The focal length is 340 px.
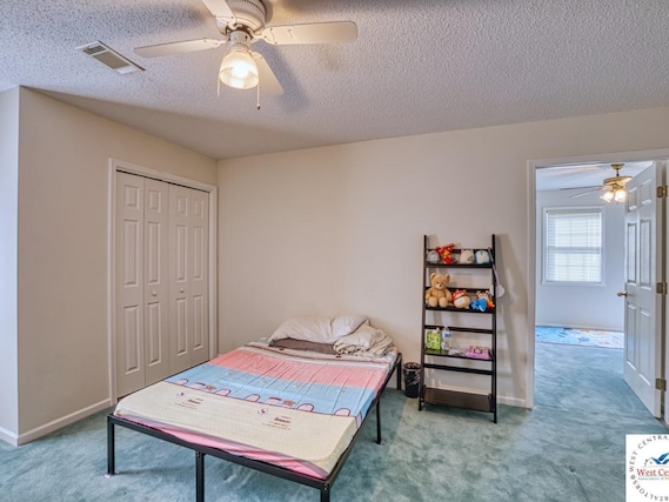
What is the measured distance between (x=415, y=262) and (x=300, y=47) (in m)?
2.08

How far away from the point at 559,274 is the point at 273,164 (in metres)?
5.46

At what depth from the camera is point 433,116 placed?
278cm

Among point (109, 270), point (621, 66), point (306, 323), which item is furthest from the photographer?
point (306, 323)

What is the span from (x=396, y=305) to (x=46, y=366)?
285 centimetres

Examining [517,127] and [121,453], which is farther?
[517,127]

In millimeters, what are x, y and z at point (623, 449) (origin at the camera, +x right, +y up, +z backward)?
(1896, -1308, -2294)

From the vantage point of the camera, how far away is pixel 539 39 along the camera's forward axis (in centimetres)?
177

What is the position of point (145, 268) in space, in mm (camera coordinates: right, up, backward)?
(-1784, -167, -3092)

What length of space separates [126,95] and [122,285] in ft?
5.12

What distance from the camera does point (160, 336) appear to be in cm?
327

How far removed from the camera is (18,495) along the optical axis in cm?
174

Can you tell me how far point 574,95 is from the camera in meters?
2.41

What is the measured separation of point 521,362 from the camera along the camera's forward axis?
292 cm

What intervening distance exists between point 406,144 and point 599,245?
4770 mm

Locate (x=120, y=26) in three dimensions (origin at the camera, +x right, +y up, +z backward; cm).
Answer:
(-106, 111, -162)

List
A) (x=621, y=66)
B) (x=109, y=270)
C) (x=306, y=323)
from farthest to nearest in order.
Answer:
(x=306, y=323)
(x=109, y=270)
(x=621, y=66)

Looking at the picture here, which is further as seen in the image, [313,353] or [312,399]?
[313,353]

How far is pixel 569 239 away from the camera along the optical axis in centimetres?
612

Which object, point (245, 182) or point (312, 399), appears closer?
point (312, 399)

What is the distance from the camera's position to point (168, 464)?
2.03m

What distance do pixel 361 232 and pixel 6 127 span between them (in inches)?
113

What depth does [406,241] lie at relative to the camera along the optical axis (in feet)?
10.7
